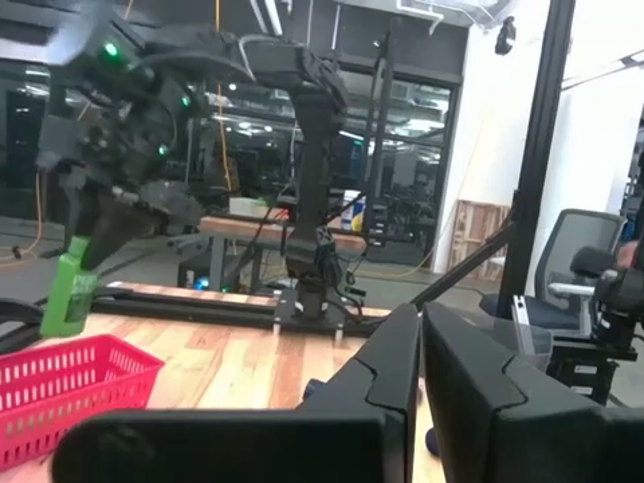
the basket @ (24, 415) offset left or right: left: 300 mm
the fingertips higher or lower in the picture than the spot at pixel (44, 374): higher
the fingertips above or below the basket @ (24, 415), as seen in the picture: above
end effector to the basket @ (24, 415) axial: 181 mm
